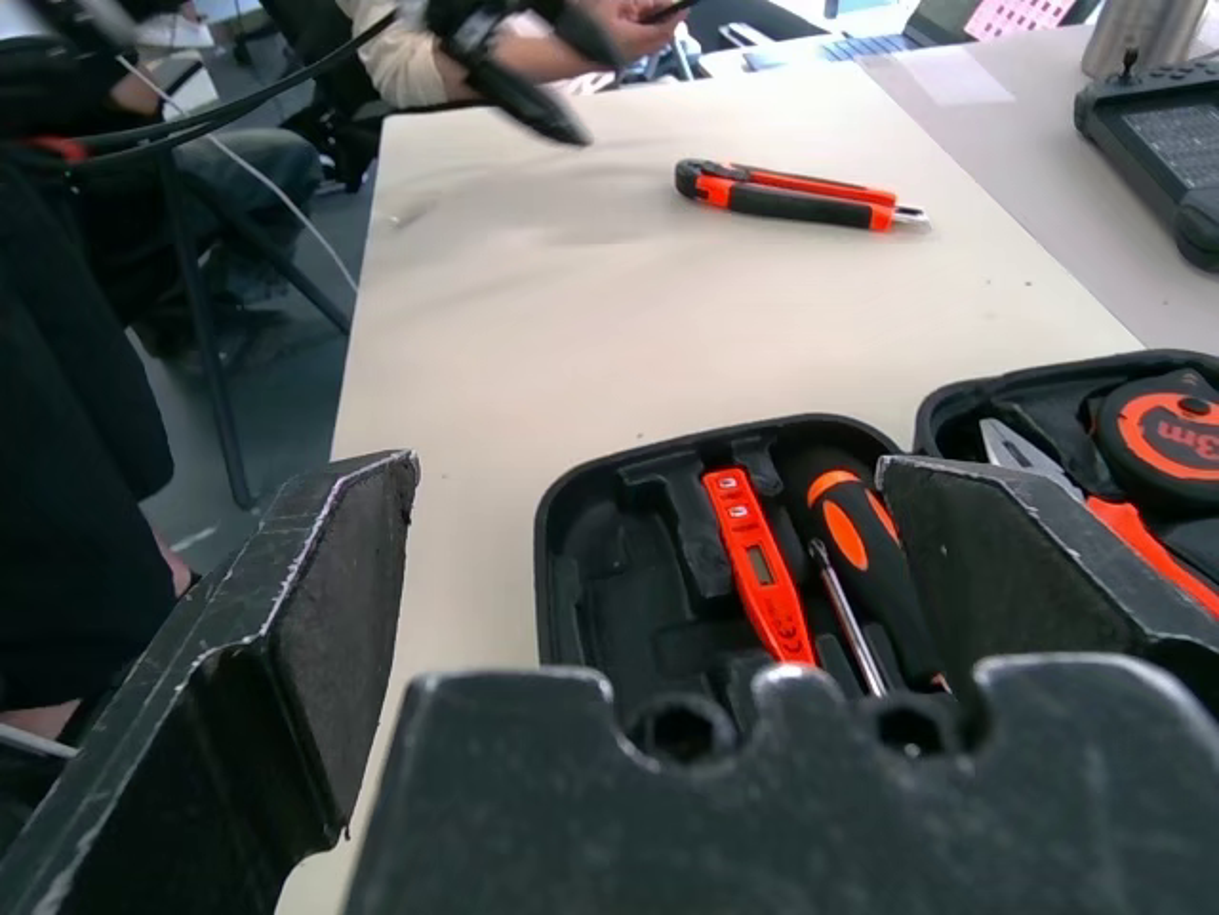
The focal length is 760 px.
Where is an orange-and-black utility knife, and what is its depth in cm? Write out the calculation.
Pixel: (743, 189)
Endpoints: (675, 178), (927, 220)
Span in pixels = sqrt((927 - 675)**2 + (220 - 178)**2) = 255 px
True span ~ 15.0 cm
Distance from the camera = focal length * true span / span in pixels = 760 * 15.0 / 255 = 44.7 cm
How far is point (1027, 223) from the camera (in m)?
0.430
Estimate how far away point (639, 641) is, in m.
0.255
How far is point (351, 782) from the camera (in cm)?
7.1
